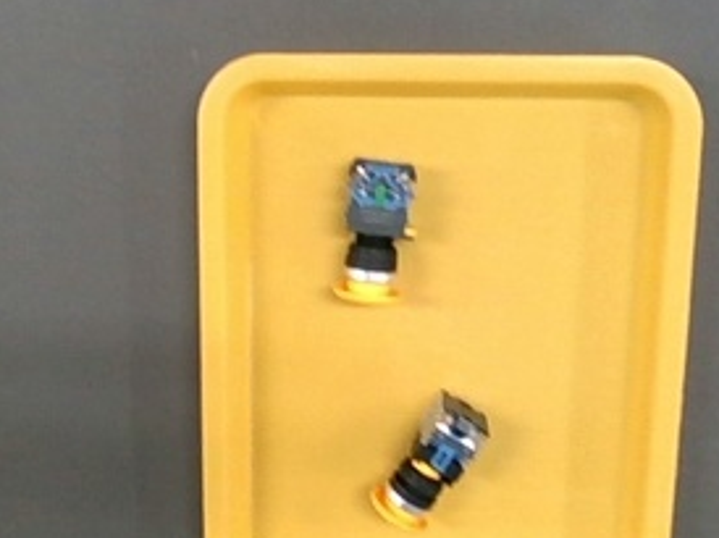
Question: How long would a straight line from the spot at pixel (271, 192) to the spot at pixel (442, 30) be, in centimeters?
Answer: 13.2 cm.

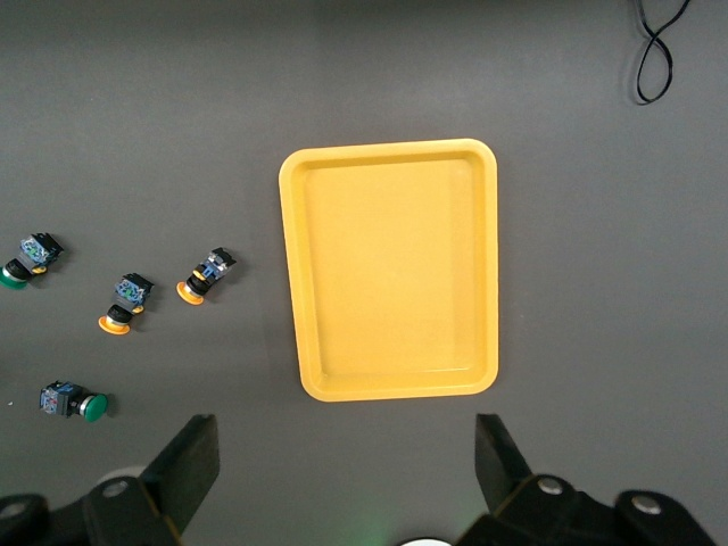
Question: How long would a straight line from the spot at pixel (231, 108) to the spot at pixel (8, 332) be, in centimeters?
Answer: 45.4 cm.

